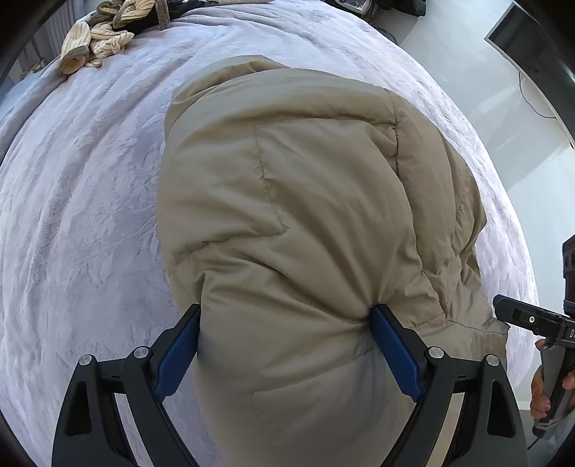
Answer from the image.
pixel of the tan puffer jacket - (306, 201)
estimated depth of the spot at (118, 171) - 20 centimetres.
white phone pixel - Can't see any white phone.
